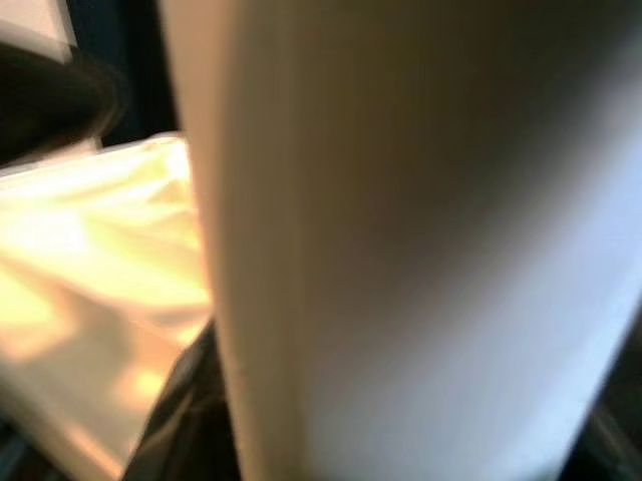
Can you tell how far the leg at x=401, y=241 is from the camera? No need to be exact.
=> Maybe 5 centimeters.
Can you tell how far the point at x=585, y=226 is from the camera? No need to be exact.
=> Maybe 5 centimeters.
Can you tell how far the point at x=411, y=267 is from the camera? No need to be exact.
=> Maybe 5 centimeters.
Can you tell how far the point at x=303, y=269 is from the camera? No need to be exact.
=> Maybe 5 centimeters.
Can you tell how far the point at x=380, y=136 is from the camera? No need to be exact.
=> Maybe 4 centimeters.
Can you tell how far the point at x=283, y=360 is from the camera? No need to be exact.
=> Maybe 6 centimeters.
